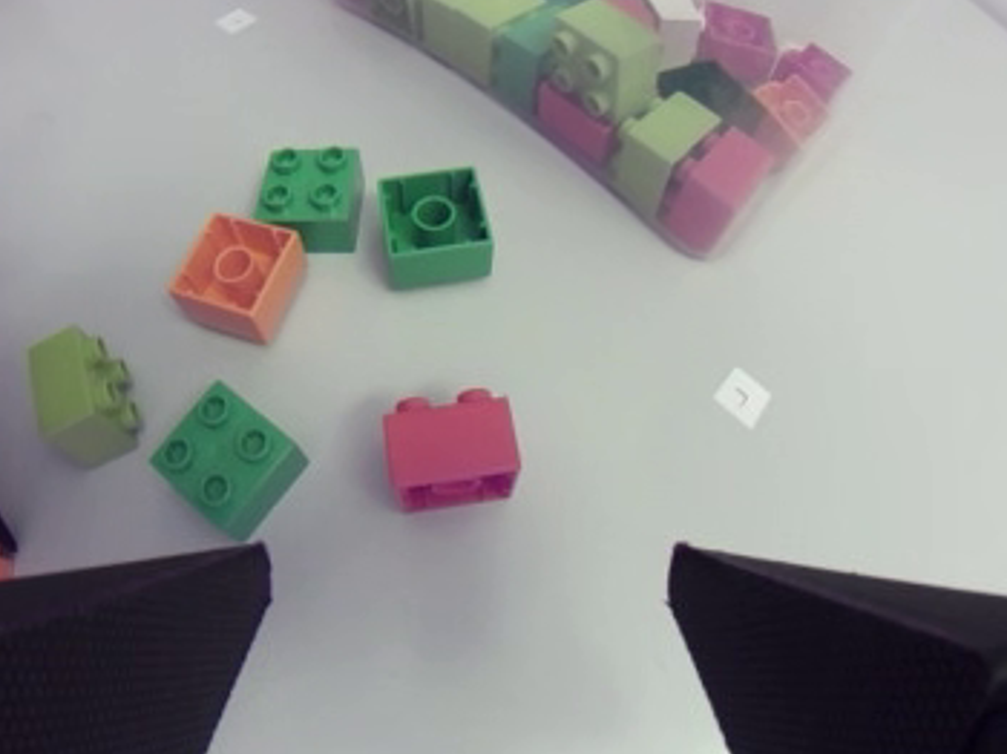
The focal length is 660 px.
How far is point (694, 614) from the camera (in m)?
0.104
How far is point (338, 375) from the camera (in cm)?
19.8
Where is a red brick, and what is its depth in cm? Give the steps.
Position in the image: (453, 447)
Endpoints: (385, 459), (516, 440)
Apparent span = √((516 − 385)² + (459 − 440)²) = 132 px
Physical span ≈ 3.2 cm
Depth = focal length × physical span / apparent span = 660 × 3.2 / 132 = 16.0 cm
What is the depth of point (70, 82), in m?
0.255
